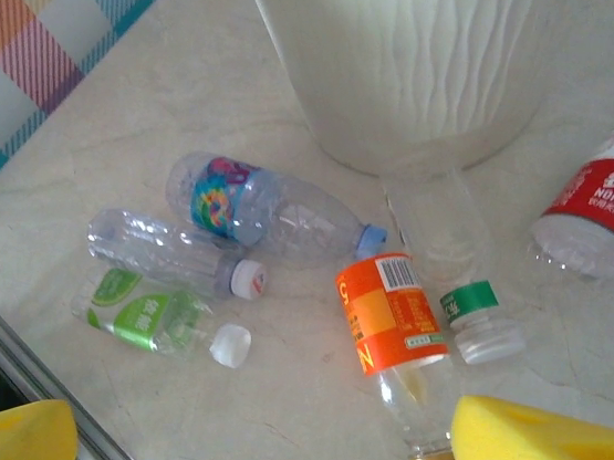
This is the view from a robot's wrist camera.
Looking at the blue-capped bottle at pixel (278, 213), you'd find the gripper off to the left in this shot.
The blue-capped bottle at pixel (278, 213) is offset from the white cap at pixel (249, 280), in the camera's directions, by 2.4 cm right, 5.4 cm up and 0.4 cm forward.
